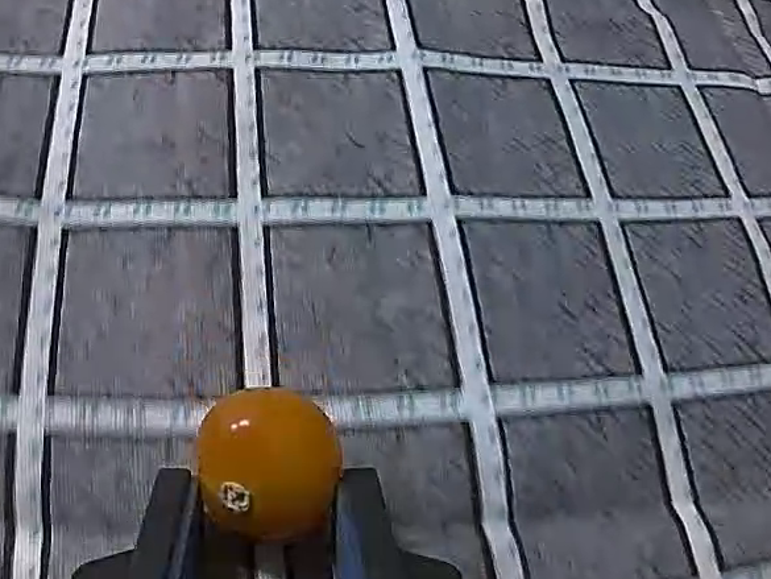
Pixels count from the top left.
Query: After a pan to centre the yellow cherry tomato at 266,463 that goes twice as far as needed, on which side of centre does the yellow cherry tomato at 266,463 end up, left or right?
Result: right
Query: Say someone nudges the yellow cherry tomato at 266,463 straight away from the middle of the picture. Would it slide left or right?
Result: left
